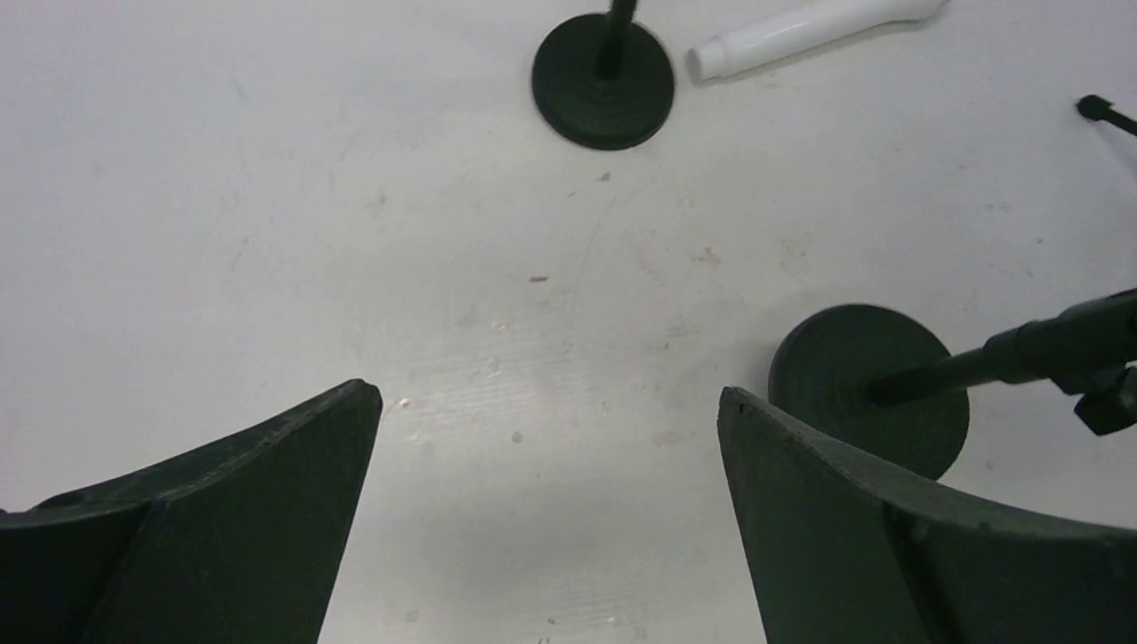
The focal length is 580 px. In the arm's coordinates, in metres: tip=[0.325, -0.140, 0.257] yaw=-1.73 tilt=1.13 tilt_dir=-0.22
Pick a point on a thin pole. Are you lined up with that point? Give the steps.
Thin pole: at (609, 59)
Where the gripper would land if it went straight down: (518, 441)
Error right in the image ≈ 0.056 m
Error up in the image ≈ 0.263 m
Image right, in the arm's axes = (cos(yaw), sin(yaw)) = (cos(-1.73), sin(-1.73)) = (-0.159, -0.987)
Image up, in the arm's axes = (-sin(yaw), cos(yaw)) = (0.987, -0.159)
Move = error right × image right + error up × image up = 0.056 × (-0.159, -0.987) + 0.263 × (0.987, -0.159) = (0.251, -0.097) m
Goal = tip + move = (0.325, -0.140) + (0.251, -0.097) = (0.576, -0.237) m
Length of the move = √(0.251² + (-0.097)²) = 0.269 m
Lined up (within 0.02 m)? 0.269 ≥ 0.02, so no
